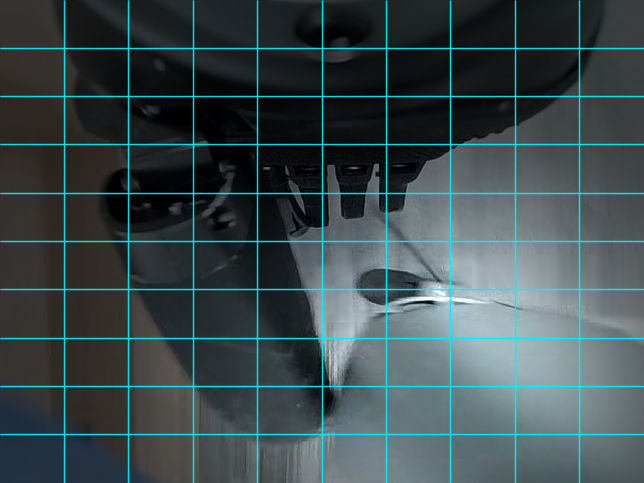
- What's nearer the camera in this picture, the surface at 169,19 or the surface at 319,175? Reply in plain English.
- Between the surface at 169,19 and the surface at 319,175, the one that comes first in depth is the surface at 169,19.
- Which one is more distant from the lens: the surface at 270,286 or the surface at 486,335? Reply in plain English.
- Between the surface at 486,335 and the surface at 270,286, the one that lies farther from the camera is the surface at 486,335.
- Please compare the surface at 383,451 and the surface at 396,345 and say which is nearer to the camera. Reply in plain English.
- In this photo, of the surface at 383,451 and the surface at 396,345, the one closer to the camera is the surface at 383,451.
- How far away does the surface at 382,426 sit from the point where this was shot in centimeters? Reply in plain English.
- In camera coordinates, the surface at 382,426 has a depth of 7.5 cm.
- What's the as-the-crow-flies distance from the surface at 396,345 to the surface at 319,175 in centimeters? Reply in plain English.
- The segment joining the surface at 396,345 and the surface at 319,175 has a length of 5.6 cm.
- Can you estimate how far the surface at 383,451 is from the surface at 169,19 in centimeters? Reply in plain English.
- As the crow flies, the surface at 169,19 to the surface at 383,451 is 8.3 cm.
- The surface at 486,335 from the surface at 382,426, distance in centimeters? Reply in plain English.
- The actual distance between the surface at 486,335 and the surface at 382,426 is close to 3.7 cm.
